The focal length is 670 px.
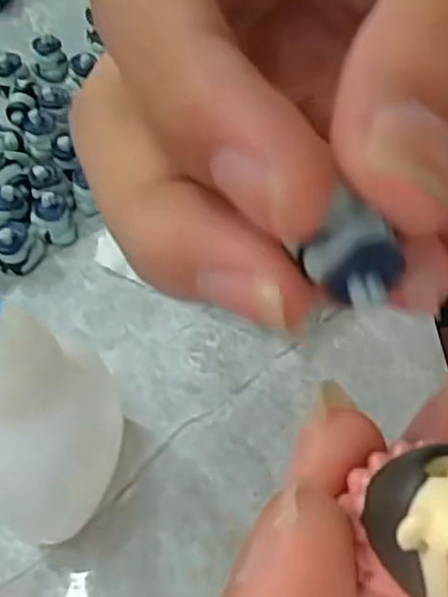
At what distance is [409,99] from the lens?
0.07 metres

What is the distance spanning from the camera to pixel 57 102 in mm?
206

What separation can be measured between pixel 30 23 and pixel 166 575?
195mm

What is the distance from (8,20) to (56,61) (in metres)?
0.04

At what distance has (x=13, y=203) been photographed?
0.19 m

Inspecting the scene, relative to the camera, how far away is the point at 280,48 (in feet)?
0.36

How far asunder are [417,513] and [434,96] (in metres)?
0.04

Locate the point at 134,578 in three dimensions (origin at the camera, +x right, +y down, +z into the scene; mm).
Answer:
(-18, 58, 145)

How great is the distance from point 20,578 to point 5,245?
8.0 centimetres

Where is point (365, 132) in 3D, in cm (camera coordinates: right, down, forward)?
(1.6, -1.8, 7.2)

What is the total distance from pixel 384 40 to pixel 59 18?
0.653 ft

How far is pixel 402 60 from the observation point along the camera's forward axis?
0.244 feet

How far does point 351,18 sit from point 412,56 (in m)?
0.05

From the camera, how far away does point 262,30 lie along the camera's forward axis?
108 millimetres

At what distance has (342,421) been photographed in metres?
0.08

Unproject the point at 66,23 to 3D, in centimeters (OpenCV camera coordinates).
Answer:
(-5.8, -10.1, 24.2)

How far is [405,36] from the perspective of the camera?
0.246 ft

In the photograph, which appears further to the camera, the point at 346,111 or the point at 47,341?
the point at 47,341

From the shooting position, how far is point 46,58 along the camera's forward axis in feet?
0.73
